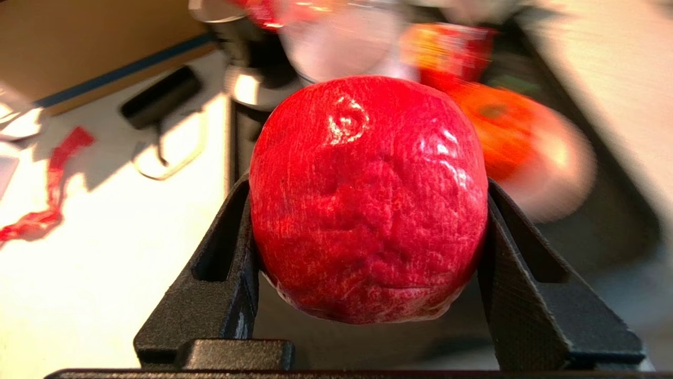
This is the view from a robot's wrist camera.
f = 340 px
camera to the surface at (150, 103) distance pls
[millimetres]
~423 mm
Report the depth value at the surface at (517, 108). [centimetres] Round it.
~24 cm
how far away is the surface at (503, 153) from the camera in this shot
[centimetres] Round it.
~23 cm
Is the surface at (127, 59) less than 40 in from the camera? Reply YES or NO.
YES
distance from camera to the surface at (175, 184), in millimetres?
~372 mm
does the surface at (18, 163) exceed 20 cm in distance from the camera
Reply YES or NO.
YES
